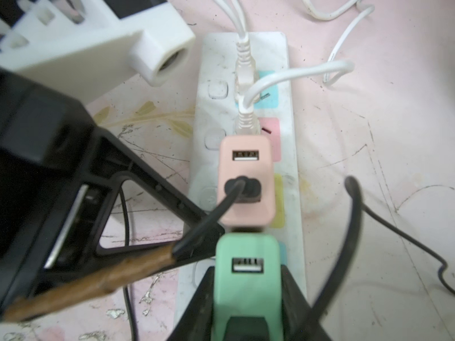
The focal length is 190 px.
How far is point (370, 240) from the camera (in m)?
0.15
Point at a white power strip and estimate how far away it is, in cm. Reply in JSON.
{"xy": [216, 111], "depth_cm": 15.6}
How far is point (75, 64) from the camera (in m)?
0.07
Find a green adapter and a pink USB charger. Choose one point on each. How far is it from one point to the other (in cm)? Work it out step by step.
Green adapter: pixel (248, 278), depth ~ 7.7 cm
Pink USB charger: pixel (244, 151), depth ~ 8.9 cm
Difference across the image ~ 4.9 cm
Depth difference = 8.9 - 7.7 = 1.2 cm
Distance = sqrt(difference across the image**2 + depth difference**2) = sqrt(4.9**2 + 1.2**2) = 5.0 cm
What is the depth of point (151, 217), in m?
0.15
